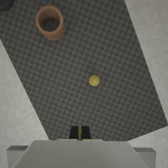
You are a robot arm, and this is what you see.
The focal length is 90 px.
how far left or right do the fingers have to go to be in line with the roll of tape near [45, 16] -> Close to 12.9 cm to the left.
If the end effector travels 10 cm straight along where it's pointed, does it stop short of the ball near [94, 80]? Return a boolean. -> true
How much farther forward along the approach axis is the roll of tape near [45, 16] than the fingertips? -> 24.4 cm more.
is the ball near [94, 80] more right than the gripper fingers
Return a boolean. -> true
